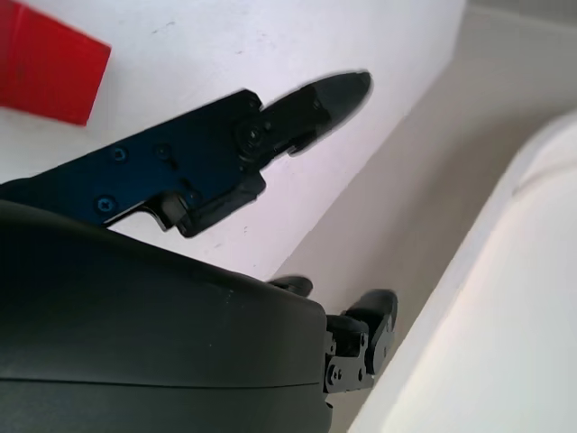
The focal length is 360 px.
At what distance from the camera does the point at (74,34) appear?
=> ~6.9 inches
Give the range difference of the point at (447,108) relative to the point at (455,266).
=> ~18.3 inches
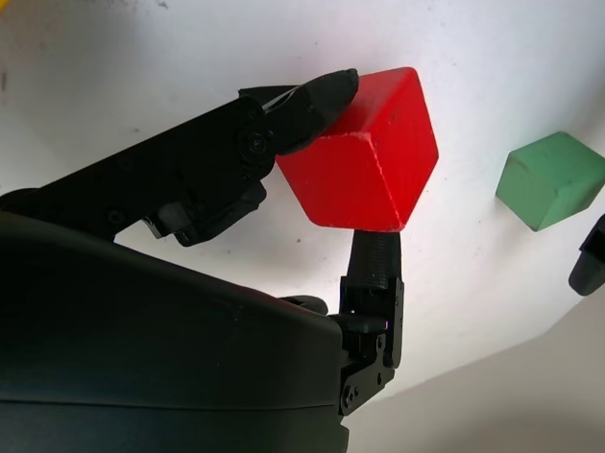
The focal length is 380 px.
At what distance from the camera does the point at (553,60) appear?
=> ~8.8 inches
